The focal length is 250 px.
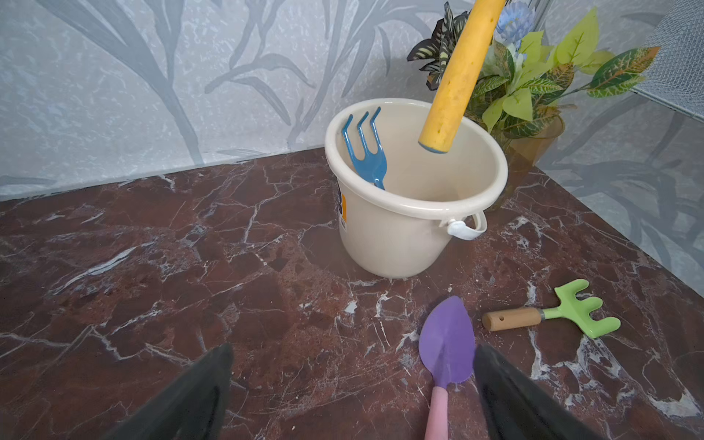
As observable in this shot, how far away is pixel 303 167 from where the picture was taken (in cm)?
53.9

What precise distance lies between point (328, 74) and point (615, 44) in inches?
22.89

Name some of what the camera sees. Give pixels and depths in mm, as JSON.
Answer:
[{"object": "green rake", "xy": [552, 314], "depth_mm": 357}, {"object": "purple trowel", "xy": [446, 343], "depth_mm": 331}, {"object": "yellow shovel", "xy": [457, 76], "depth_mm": 184}, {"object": "cream bucket", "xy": [389, 235], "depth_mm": 289}]

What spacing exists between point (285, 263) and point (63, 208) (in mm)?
399

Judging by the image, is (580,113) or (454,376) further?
(580,113)

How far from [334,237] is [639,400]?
0.448 metres

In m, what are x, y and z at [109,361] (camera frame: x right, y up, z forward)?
(-0.284, -0.158, 0.289)

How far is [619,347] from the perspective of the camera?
13.76 inches

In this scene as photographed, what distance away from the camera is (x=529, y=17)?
33.2cm

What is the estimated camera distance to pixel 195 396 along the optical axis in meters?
0.075

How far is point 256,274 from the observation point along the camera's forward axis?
0.373 meters

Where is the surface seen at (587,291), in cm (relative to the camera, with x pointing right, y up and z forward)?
(38.7, -11.1, 40.2)

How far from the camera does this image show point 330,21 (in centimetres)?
46.7

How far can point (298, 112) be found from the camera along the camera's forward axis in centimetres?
55.7

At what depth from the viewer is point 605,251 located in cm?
45.9

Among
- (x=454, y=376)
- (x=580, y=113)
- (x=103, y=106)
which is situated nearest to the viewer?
(x=454, y=376)

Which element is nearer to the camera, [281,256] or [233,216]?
[281,256]

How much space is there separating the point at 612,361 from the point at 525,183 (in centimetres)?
34.9
